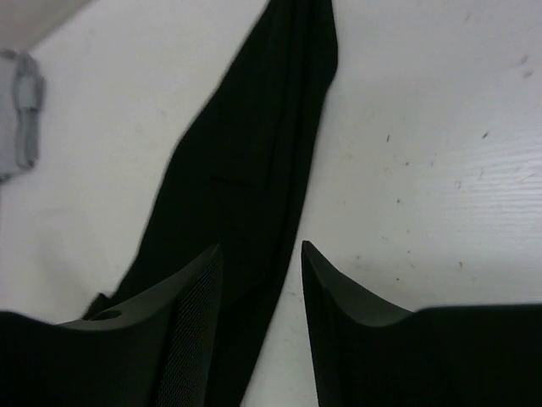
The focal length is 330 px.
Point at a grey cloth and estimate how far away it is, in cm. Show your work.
Position in the image: (21, 110)
Edges: (22, 53), (22, 172)
Apparent size = 172 - 53 = 119 px
Physical size ~ 19.1 cm
Depth = focal length * physical size / apparent size = 330 * 19.1 / 119 = 53.0 cm
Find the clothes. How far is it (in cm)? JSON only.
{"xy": [246, 161], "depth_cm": 25.7}
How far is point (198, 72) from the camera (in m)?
0.315
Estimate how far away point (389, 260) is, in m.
0.202
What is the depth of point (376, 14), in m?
0.220
